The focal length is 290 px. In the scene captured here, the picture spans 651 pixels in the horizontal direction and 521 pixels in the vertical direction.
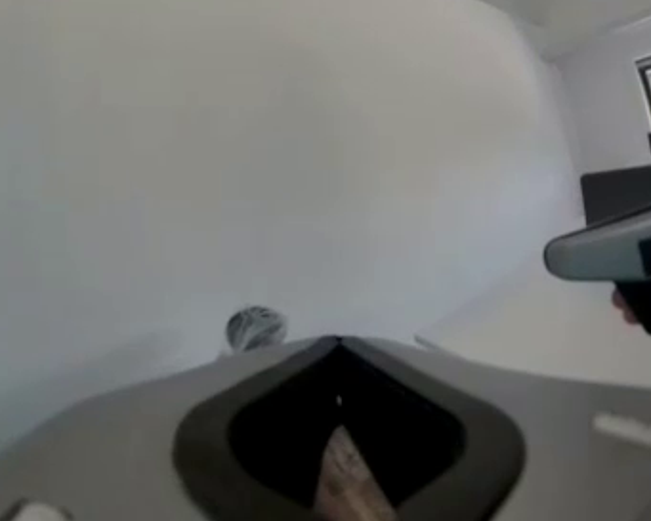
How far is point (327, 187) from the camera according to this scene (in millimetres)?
1176

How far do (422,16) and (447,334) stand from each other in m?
1.789

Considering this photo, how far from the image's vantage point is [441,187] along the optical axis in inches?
56.59

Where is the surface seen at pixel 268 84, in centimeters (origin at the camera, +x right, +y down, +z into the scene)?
(-23.9, -71.5, 101.7)

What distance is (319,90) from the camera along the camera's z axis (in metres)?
1.106

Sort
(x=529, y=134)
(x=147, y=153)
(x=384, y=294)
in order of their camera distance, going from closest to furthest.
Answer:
(x=147, y=153) < (x=384, y=294) < (x=529, y=134)

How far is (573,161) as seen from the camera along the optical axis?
7.117 ft

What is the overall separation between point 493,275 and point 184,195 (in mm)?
1772

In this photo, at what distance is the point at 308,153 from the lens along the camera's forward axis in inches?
44.20

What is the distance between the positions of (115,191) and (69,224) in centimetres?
20.2

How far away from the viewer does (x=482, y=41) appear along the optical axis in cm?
150.9

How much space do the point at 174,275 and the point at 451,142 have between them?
151.8 centimetres

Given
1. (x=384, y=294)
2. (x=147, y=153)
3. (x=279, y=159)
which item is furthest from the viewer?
(x=384, y=294)

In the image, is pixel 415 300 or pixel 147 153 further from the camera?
pixel 415 300

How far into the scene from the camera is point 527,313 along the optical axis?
570mm

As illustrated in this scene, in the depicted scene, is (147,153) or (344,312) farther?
(344,312)

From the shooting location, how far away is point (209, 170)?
3.206 feet

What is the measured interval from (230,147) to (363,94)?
68.6 centimetres

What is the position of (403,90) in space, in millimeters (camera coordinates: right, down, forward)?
(415, -862, 1277)

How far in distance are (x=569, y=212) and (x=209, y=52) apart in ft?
9.987

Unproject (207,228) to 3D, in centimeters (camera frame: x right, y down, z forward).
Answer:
(-43.4, -10.9, 100.3)

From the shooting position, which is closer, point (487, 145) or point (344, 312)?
point (344, 312)

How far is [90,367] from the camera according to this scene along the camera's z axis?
0.880 metres
